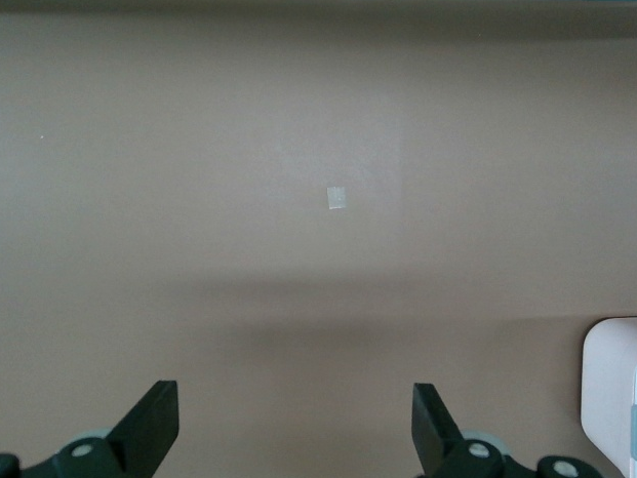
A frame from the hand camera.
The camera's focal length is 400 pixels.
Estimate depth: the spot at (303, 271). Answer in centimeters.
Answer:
55.8 centimeters
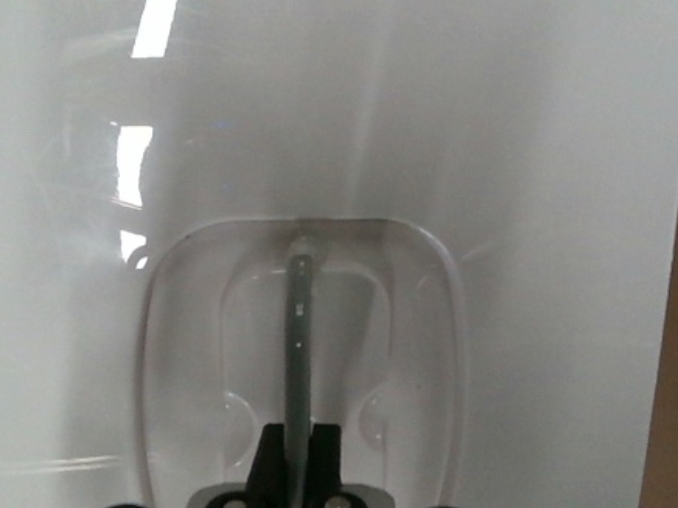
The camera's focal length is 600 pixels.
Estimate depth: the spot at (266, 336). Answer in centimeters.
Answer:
18.2 centimeters
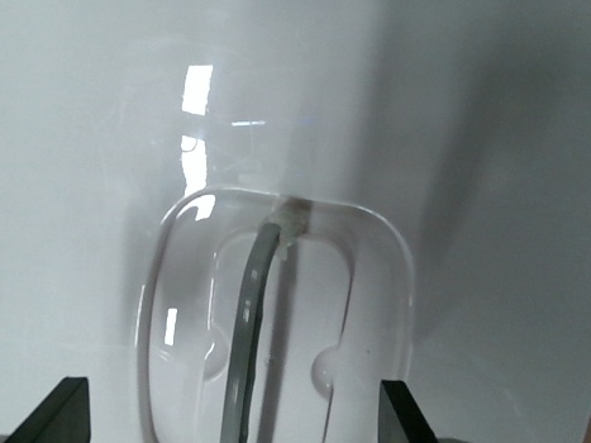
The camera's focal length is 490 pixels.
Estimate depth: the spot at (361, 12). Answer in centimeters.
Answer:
16.4 centimeters
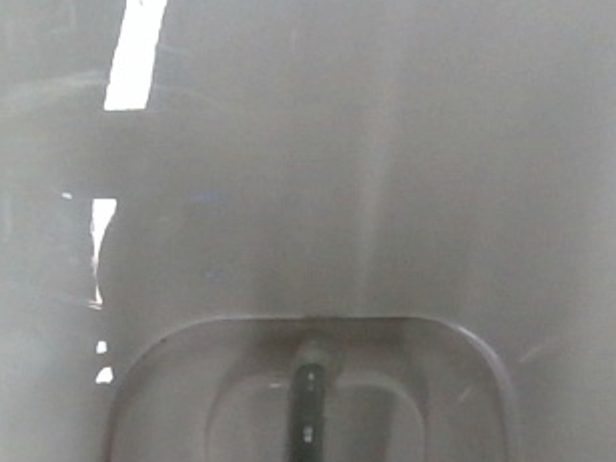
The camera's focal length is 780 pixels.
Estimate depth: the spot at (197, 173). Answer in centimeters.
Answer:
18.1 centimeters
